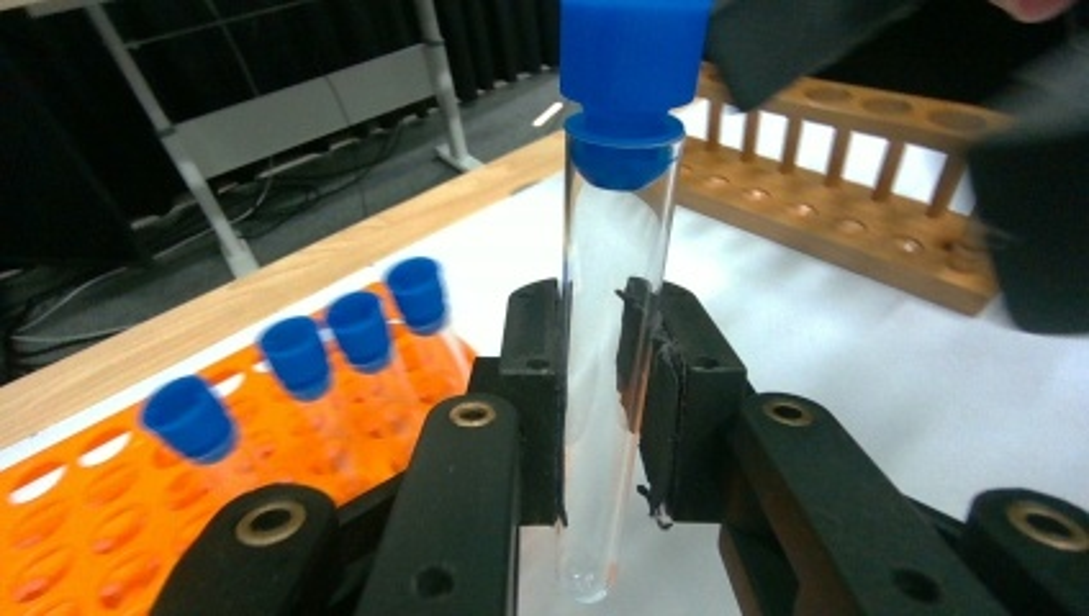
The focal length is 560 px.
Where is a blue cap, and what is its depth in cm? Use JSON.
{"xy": [183, 417], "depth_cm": 13.3}
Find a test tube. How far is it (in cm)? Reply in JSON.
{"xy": [630, 78], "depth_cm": 5.8}
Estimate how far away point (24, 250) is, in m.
1.468
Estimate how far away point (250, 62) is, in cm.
167.8
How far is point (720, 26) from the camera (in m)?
0.113
